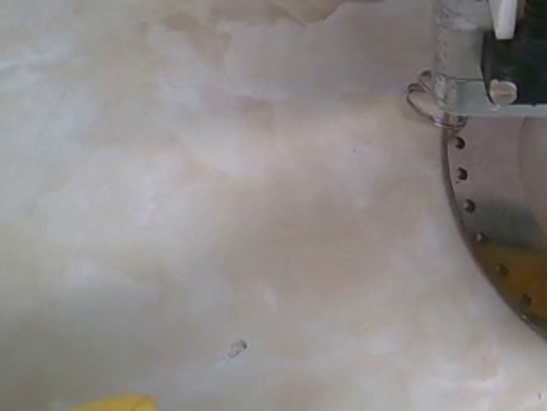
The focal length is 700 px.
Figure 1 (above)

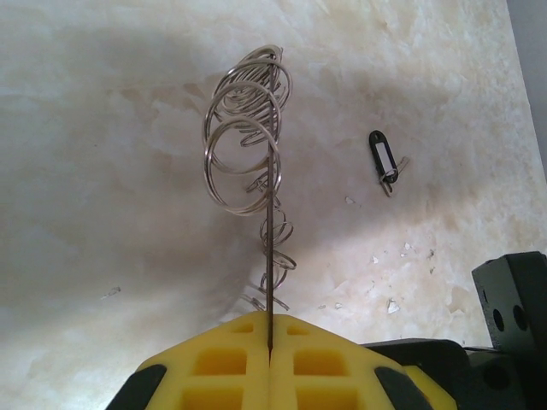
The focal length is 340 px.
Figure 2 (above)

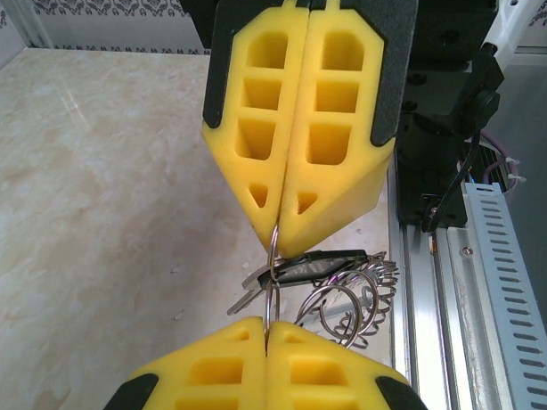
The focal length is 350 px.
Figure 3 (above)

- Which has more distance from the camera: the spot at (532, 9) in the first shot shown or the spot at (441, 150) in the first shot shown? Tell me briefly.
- My answer is the spot at (441, 150) in the first shot shown.
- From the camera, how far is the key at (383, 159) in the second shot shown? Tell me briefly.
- Roughly 0.294 m.
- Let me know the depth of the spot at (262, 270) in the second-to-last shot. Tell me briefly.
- Maybe 0.211 m.
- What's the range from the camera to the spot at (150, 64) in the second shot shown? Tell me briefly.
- Estimated at 0.187 m.
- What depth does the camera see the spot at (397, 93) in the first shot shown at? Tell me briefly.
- Close to 0.233 m.
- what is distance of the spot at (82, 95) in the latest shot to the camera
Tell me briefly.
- It's roughly 0.582 m from the lens.
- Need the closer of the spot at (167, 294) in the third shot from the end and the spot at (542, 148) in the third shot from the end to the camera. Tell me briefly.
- The spot at (167, 294) in the third shot from the end, I think.
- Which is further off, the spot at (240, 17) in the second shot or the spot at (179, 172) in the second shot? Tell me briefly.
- That would be the spot at (240, 17) in the second shot.
